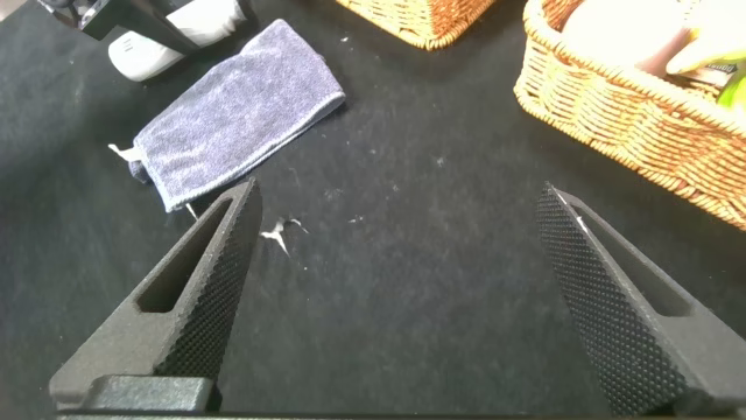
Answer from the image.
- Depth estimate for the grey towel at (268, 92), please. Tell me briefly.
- The grey towel at (268, 92) sits about 31.4 centimeters away.
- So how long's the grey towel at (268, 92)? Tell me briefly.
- That's around 17.0 centimeters.
